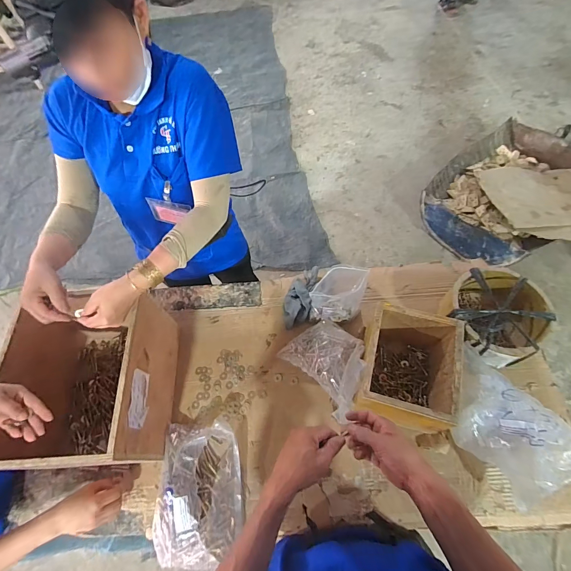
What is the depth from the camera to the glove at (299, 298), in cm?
88.2
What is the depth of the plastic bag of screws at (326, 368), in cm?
73.0
